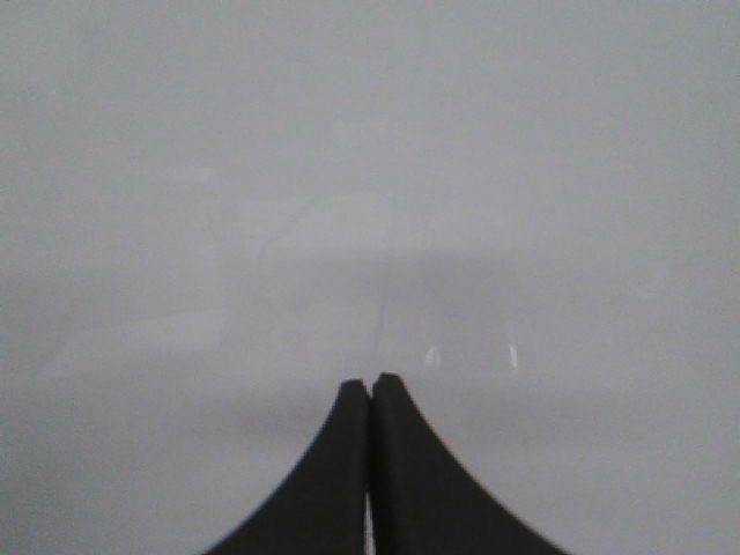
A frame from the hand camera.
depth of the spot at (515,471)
0.275 m

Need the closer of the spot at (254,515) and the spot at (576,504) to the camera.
the spot at (254,515)

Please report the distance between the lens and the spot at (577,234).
0.259 m

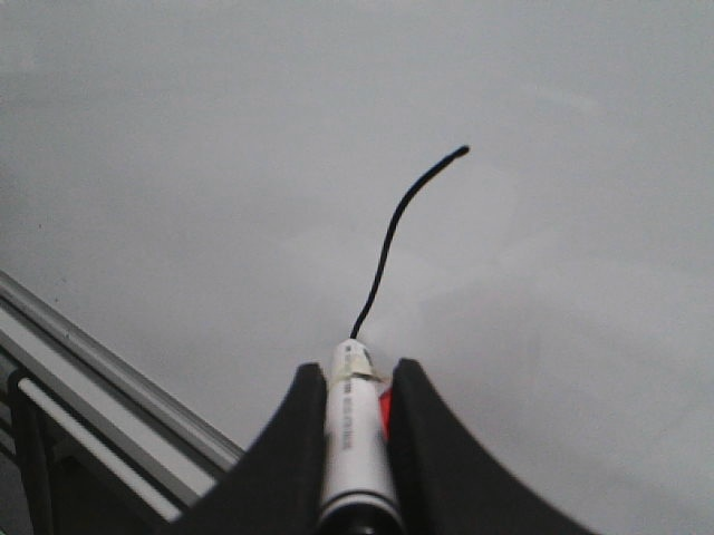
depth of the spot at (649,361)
0.158 m

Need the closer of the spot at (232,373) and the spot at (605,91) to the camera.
the spot at (605,91)

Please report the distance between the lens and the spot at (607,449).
0.174 m

